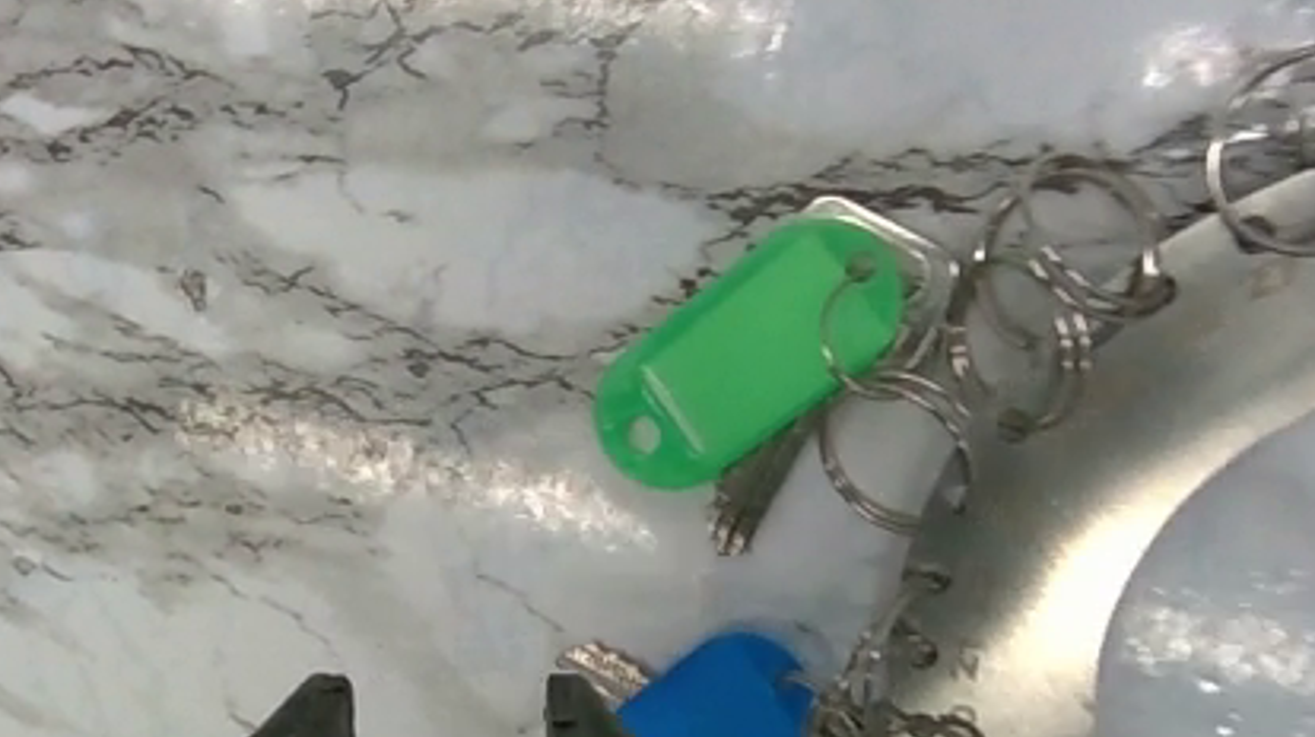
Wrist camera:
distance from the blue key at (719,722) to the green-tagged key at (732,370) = 5.3 cm.
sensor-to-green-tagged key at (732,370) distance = 17.3 cm.
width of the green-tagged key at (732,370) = 2.1 cm.
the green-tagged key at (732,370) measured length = 4.9 cm.
